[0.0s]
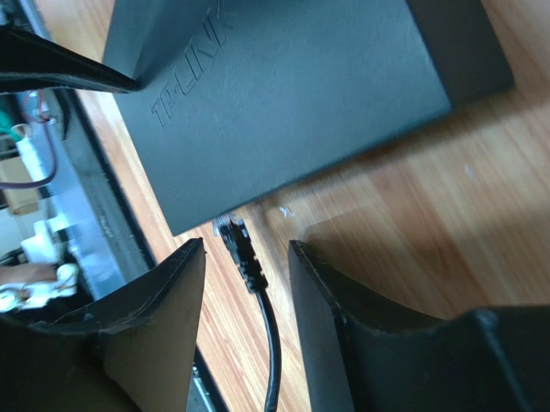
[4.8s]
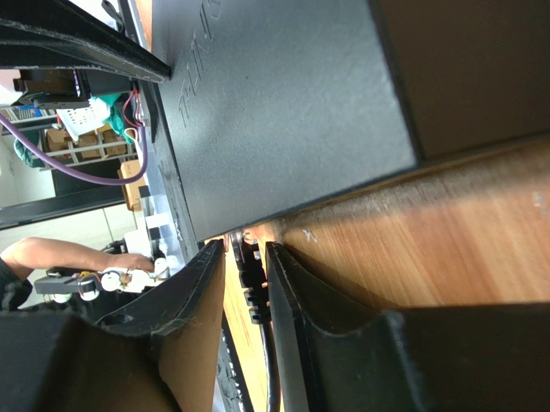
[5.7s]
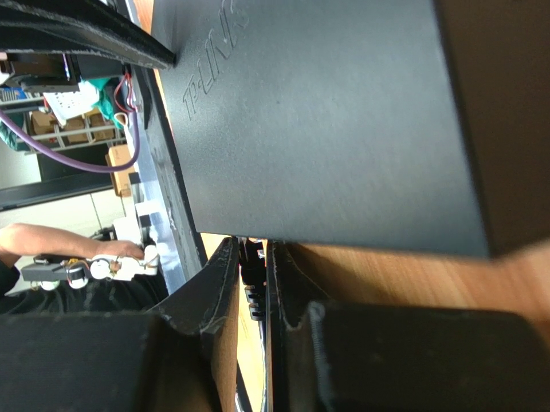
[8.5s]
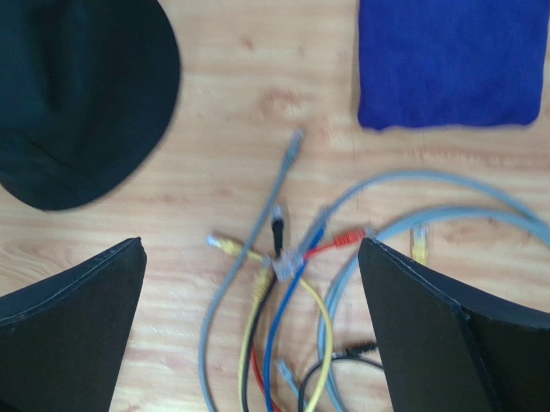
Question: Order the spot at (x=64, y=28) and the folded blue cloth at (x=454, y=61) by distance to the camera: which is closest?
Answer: the spot at (x=64, y=28)

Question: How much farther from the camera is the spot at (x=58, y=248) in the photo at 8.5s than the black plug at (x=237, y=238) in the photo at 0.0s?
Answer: 10.0 inches

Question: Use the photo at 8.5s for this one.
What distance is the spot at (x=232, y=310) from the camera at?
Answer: approximately 15.7 inches

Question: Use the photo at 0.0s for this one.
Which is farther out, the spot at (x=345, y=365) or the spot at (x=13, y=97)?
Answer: the spot at (x=13, y=97)

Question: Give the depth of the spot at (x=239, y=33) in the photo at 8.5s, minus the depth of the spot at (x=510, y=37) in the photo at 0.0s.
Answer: 12.7 inches

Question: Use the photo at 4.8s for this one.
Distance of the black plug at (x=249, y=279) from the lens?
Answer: approximately 5.3 inches

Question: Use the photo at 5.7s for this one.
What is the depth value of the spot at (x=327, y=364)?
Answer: approximately 1.3 inches

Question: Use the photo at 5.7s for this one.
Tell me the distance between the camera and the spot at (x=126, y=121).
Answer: approximately 33.0 inches

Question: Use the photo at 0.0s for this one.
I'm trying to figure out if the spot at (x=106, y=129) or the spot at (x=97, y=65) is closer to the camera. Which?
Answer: the spot at (x=97, y=65)

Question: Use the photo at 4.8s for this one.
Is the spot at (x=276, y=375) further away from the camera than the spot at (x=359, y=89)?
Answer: yes

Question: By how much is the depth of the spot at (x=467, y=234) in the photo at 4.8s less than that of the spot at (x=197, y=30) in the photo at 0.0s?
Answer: 1.9 inches

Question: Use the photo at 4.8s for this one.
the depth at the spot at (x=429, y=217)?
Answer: approximately 2.8 inches

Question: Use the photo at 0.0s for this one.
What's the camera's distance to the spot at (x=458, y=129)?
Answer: approximately 3.5 inches

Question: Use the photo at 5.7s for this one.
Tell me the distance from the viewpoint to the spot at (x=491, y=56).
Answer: approximately 1.4 inches

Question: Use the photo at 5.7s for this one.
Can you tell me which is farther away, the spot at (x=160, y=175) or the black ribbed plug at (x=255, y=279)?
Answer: the spot at (x=160, y=175)

